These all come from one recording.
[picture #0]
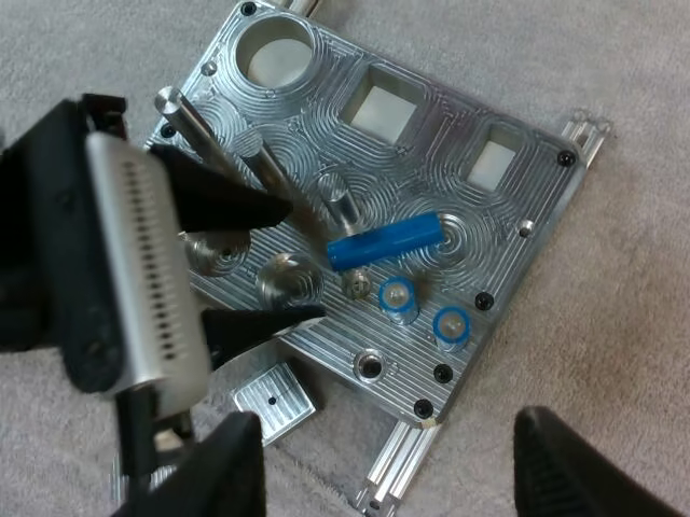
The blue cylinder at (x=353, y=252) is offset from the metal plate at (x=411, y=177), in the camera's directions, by 3 cm left, 5 cm down and 2 cm back.
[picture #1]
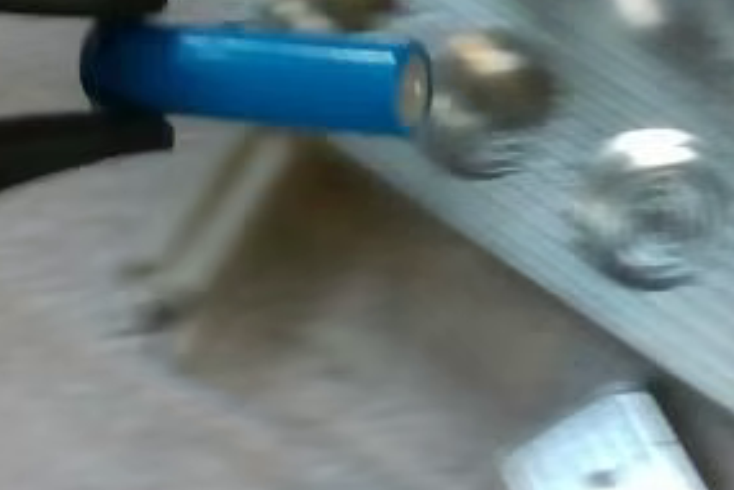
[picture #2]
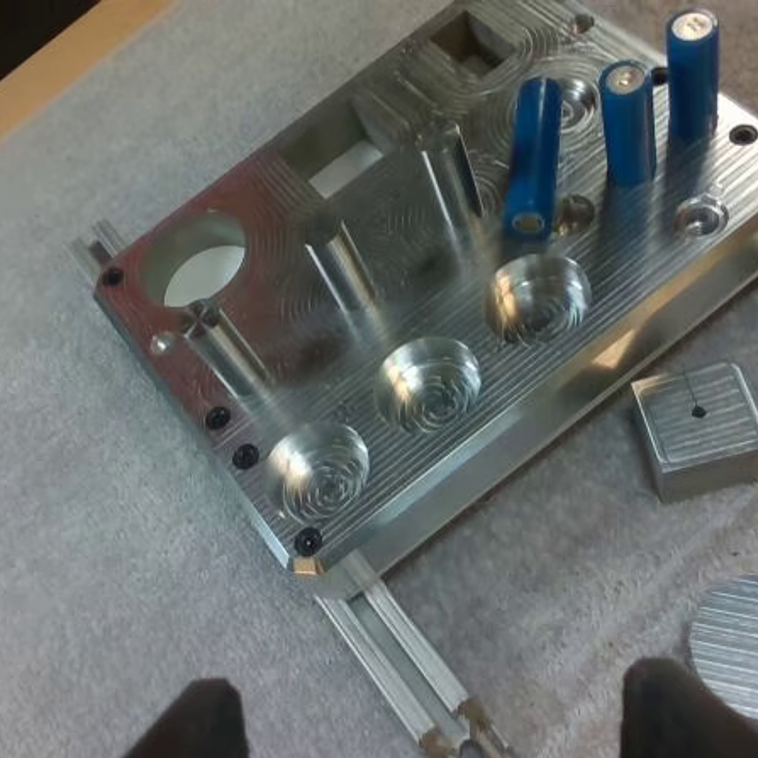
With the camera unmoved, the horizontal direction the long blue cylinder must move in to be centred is left.
